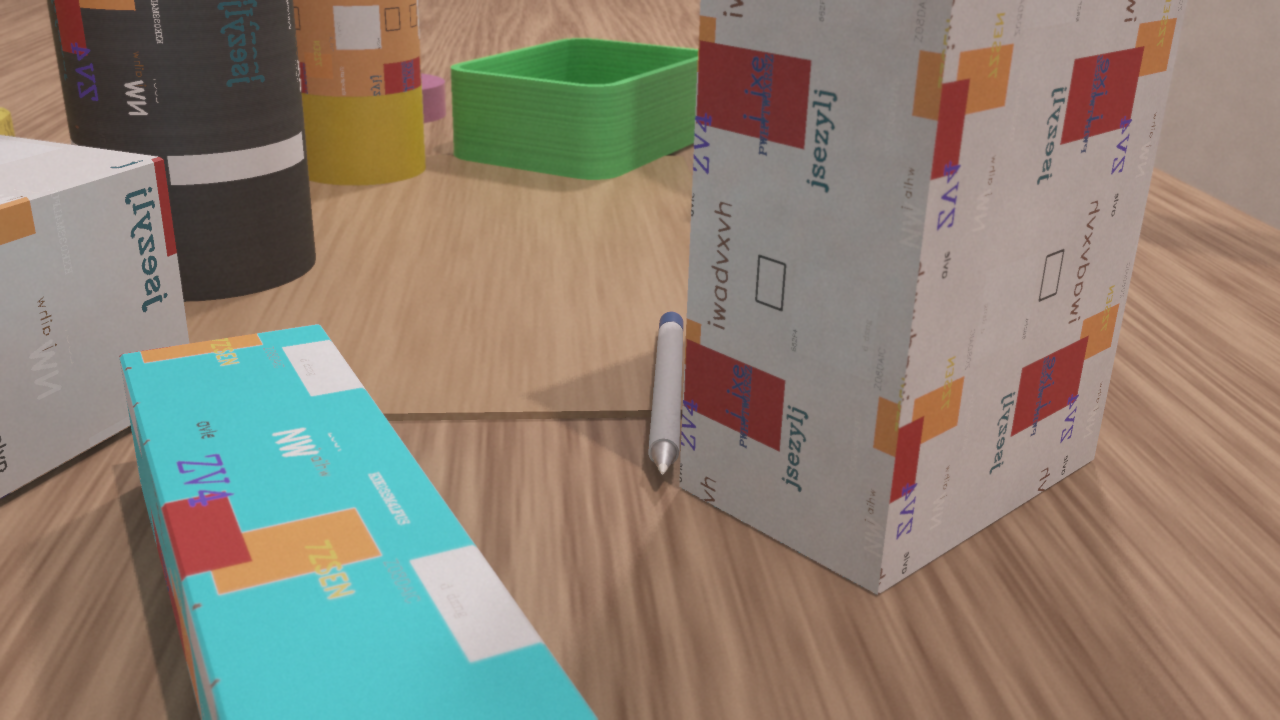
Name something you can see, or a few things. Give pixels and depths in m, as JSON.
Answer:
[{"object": "tray", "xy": [574, 112], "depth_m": 0.537}]

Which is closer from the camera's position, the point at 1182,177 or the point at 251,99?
the point at 251,99

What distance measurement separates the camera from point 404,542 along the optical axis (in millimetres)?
200

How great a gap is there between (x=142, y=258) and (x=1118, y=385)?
0.279m

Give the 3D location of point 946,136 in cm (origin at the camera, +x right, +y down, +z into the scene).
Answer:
(5.5, -4.0, 21.1)

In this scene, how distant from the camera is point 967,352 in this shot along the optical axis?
242mm

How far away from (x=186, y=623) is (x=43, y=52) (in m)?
0.783

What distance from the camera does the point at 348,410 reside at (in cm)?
24.6

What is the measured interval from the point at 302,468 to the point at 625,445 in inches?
4.16

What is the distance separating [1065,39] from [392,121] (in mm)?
356

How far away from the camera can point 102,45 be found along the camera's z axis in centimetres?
35.8

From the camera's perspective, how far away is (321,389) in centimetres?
25.5

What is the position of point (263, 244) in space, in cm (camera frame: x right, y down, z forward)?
(-12.8, -3.9, 39.7)

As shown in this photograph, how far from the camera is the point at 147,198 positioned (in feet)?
0.980

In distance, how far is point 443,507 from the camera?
21.1cm

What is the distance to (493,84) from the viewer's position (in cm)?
55.2

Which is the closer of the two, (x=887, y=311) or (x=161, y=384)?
(x=887, y=311)

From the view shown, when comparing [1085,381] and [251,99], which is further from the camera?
[251,99]
